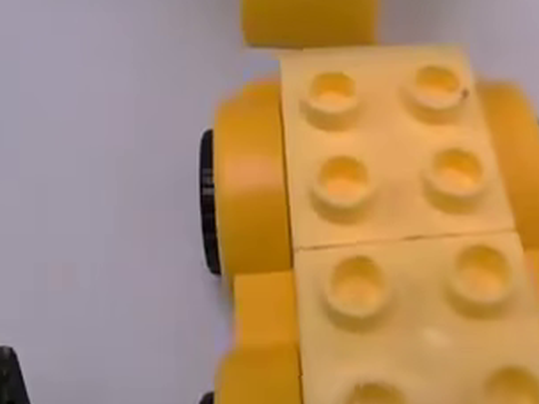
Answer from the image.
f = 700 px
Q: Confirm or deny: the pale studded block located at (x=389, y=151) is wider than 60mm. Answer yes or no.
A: No
